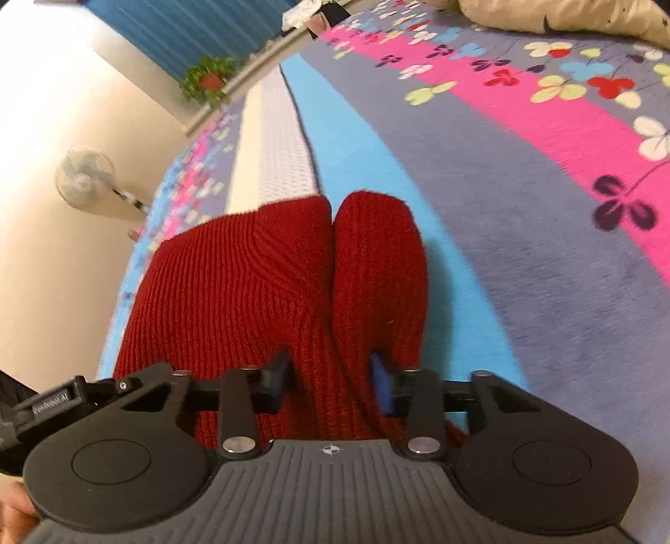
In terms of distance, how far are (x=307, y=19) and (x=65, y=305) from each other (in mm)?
2138

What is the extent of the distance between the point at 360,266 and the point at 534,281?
0.124 metres

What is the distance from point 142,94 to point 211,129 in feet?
2.751

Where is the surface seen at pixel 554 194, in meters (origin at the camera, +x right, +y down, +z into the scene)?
(0.176, -0.067, 0.196)

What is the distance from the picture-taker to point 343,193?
362 mm

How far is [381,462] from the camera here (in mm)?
52

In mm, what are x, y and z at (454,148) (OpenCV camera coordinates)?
(127, -137, 290)

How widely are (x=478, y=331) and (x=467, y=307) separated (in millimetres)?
20

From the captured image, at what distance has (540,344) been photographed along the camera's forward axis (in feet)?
0.522

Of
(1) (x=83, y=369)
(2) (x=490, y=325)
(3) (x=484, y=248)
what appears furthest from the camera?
(1) (x=83, y=369)

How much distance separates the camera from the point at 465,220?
240mm

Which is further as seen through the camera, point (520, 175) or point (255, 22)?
point (255, 22)

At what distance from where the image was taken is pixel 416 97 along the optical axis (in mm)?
392

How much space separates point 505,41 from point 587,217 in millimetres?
406

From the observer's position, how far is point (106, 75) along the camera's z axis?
126.8 centimetres

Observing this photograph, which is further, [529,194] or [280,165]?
[280,165]

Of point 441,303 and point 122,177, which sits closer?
point 441,303

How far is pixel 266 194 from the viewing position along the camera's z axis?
49.3 cm

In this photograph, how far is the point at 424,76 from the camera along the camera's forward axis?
0.415 m

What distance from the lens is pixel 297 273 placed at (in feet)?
0.544

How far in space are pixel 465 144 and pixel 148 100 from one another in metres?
2.062

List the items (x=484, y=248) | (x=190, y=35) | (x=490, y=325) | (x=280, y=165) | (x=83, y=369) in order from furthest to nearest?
(x=190, y=35)
(x=83, y=369)
(x=280, y=165)
(x=484, y=248)
(x=490, y=325)

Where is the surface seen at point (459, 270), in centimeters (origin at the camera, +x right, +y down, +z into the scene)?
(9.5, -0.6, 22.1)
